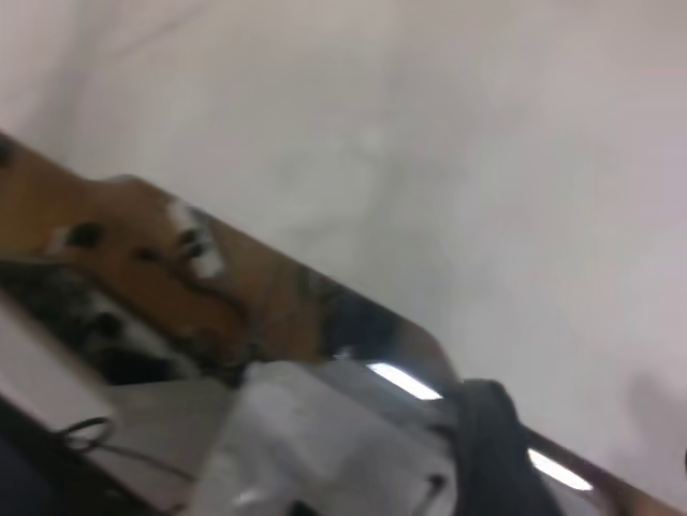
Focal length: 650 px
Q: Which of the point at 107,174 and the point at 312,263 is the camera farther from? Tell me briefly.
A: The point at 107,174, it's more distant.
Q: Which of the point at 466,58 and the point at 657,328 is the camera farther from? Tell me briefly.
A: The point at 466,58, it's more distant.
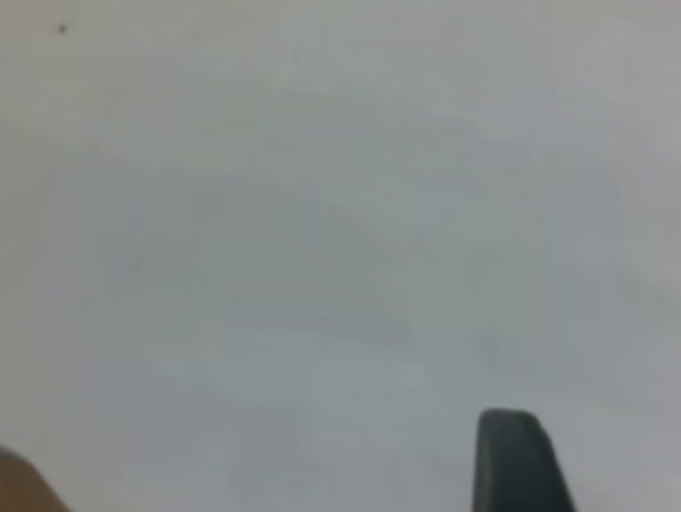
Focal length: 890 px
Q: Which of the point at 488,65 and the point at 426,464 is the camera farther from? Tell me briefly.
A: The point at 488,65, it's more distant.
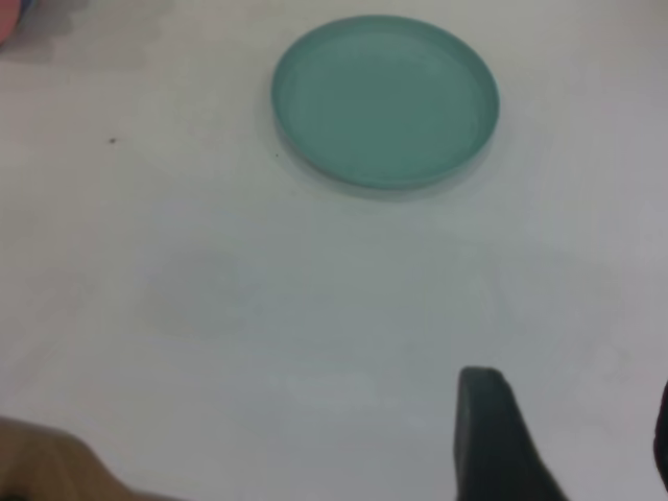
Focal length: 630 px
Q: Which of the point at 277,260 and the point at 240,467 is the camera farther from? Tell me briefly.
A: The point at 277,260, it's more distant.
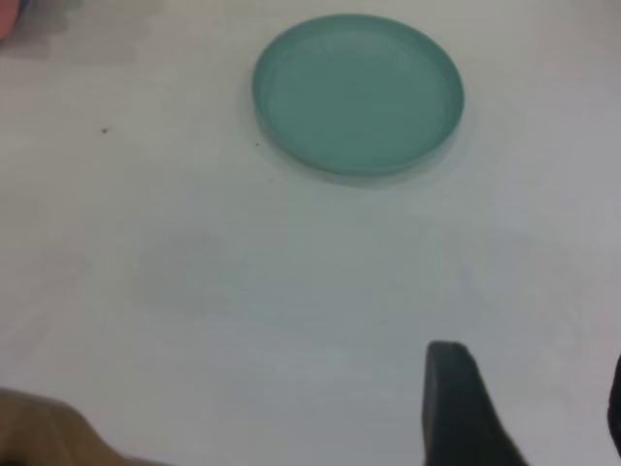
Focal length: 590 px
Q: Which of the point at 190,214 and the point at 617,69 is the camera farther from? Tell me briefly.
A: The point at 617,69, it's more distant.
